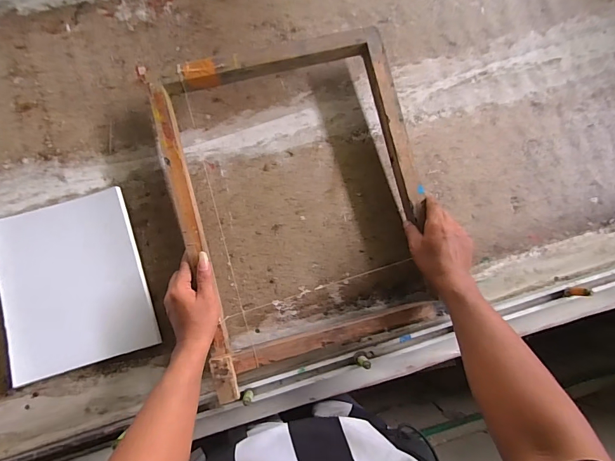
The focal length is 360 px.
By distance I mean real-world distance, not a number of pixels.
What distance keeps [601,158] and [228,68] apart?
26.99 inches

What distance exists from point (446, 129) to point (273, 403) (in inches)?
22.52

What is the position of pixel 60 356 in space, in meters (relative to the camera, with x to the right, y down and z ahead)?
(-0.395, 0.201, 0.571)

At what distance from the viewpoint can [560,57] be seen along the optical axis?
0.69 meters

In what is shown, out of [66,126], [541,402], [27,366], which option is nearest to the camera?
[541,402]

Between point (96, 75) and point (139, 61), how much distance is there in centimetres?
7.9

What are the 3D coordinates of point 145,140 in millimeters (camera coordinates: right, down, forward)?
(-287, -159, 636)

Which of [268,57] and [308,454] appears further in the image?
[268,57]

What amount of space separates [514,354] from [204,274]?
427mm

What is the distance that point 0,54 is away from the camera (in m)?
0.63

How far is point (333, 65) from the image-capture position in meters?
0.67

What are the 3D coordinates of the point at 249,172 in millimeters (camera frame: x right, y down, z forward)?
(-104, -103, 646)

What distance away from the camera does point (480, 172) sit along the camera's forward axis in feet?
2.19

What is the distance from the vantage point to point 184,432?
44.4cm

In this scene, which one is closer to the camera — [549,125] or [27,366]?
[27,366]

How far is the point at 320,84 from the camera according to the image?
66.7cm

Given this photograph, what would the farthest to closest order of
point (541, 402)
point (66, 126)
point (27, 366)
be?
point (66, 126)
point (27, 366)
point (541, 402)

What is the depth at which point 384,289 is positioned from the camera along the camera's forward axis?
63.4 centimetres

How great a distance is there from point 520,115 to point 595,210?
216mm

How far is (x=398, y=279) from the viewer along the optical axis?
2.070 feet

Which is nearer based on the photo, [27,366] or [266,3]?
[27,366]

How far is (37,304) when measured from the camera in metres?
0.57

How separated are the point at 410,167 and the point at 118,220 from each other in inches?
19.36
